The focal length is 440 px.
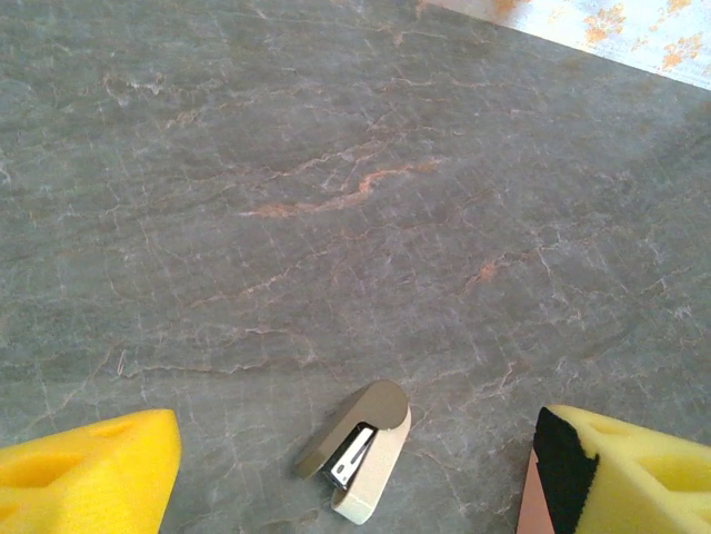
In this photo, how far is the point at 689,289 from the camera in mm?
408

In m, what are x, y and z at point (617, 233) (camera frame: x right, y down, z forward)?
(0.253, -0.033, 0.411)

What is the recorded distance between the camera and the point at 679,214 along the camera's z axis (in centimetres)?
46.4

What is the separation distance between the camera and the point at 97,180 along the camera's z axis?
0.260m

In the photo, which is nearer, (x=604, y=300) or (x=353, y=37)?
(x=604, y=300)

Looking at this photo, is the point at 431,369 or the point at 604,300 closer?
the point at 431,369

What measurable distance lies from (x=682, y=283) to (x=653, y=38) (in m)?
0.367

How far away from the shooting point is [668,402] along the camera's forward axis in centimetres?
33.3

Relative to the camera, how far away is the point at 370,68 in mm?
399

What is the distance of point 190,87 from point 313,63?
112 millimetres

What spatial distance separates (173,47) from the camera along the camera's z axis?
0.331 metres

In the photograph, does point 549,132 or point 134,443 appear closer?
point 134,443

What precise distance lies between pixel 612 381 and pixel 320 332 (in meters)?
0.227

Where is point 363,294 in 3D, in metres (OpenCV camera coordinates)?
(0.009, 0.017, 0.286)

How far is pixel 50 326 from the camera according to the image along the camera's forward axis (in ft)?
0.710

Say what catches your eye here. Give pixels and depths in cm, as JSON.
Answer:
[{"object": "stapler", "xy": [358, 451], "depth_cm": 21.7}, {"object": "desk", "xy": [334, 167], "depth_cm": 32.9}]

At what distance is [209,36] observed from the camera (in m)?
0.348

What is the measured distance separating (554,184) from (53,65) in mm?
414
